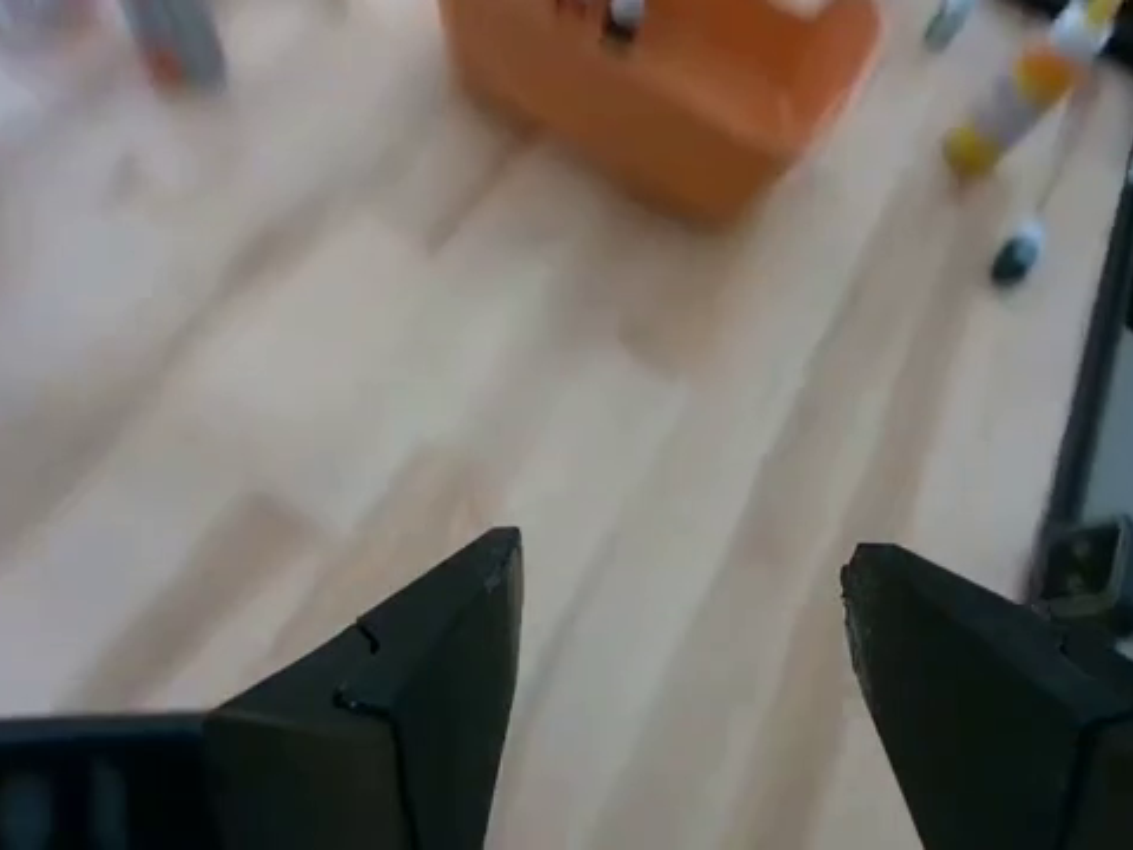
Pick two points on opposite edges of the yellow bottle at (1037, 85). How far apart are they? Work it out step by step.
Real size ~ 3.1 cm
Edges: (1015, 62), (1055, 103)
Size in pixels = sqrt((1055 - 1015)**2 + (103 - 62)**2) = 57 px
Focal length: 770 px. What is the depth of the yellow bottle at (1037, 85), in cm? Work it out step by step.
Depth = focal length * real size / size in pixels = 770 * 3.1 / 57 = 41.9 cm
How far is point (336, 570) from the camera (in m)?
0.29
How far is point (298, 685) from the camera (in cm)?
6.2
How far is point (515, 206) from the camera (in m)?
0.37
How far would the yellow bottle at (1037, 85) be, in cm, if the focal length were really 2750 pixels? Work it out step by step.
Depth = focal length * real size / size in pixels = 2750 * 3.1 / 57 = 149.6 cm
